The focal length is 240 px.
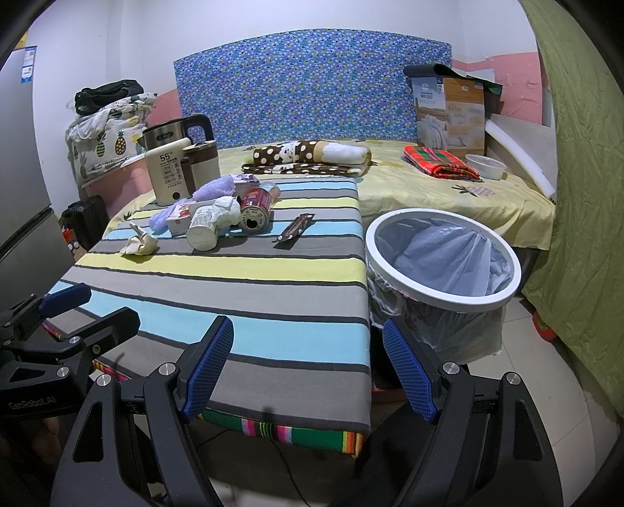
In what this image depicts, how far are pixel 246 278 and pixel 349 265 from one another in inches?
4.93

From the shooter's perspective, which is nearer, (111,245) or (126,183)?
(111,245)

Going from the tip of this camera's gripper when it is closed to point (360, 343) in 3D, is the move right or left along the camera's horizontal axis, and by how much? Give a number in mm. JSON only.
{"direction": "right", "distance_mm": 48}

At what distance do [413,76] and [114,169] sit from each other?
1.802 m

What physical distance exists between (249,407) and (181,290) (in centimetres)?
17.8

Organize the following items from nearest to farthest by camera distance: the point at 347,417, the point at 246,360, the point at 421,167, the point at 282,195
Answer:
the point at 347,417
the point at 246,360
the point at 282,195
the point at 421,167

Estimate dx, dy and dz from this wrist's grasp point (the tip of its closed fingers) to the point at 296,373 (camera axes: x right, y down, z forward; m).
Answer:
(-0.008, 0.055, 0.049)

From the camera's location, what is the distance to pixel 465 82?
0.777m

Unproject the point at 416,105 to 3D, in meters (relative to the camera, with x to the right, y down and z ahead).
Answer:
(0.710, -0.975, 1.179)

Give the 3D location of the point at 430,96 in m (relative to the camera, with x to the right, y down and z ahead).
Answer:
(0.700, -0.902, 0.976)

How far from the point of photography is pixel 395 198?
0.662 meters

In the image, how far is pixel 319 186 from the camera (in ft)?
1.761

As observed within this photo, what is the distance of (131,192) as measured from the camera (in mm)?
1037

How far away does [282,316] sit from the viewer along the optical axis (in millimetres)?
230

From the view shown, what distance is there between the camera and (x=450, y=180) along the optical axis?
2.519ft

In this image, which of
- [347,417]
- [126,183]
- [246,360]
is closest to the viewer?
[347,417]

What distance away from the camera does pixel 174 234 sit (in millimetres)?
394

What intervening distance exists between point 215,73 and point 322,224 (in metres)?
1.603

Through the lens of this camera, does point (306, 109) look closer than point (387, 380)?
No

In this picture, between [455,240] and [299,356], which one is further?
[455,240]

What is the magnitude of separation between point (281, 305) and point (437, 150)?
121.0 centimetres

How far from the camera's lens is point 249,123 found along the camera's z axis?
1421mm

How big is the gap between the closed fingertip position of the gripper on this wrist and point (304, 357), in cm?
7.7

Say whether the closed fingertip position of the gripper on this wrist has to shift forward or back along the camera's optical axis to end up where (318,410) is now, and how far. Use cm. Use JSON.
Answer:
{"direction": "forward", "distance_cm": 2.1}

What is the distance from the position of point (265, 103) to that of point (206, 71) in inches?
20.58

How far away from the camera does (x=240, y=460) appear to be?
43.6 centimetres

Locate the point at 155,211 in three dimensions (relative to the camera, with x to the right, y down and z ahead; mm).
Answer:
(-383, -120, 522)
